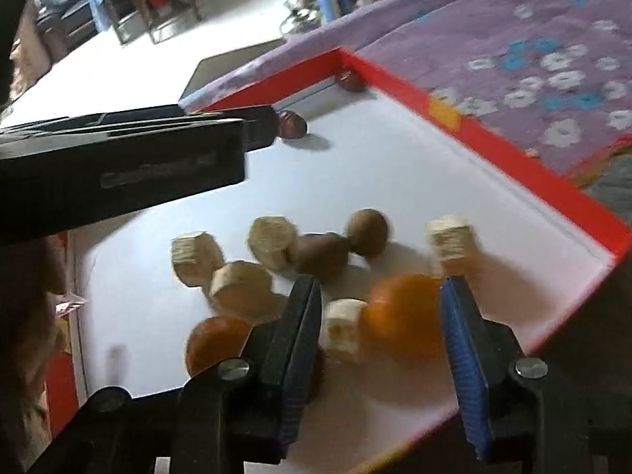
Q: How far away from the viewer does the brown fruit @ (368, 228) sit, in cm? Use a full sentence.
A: In camera coordinates, the brown fruit @ (368, 228) has a depth of 19cm.
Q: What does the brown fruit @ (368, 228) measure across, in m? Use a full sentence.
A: A gripper closing on the brown fruit @ (368, 228) needs an opening of about 0.02m.
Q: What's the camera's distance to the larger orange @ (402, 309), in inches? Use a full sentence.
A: The distance from the camera to the larger orange @ (402, 309) is 6in.
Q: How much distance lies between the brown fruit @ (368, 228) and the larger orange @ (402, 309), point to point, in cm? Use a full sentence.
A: The brown fruit @ (368, 228) and the larger orange @ (402, 309) are 5cm apart.
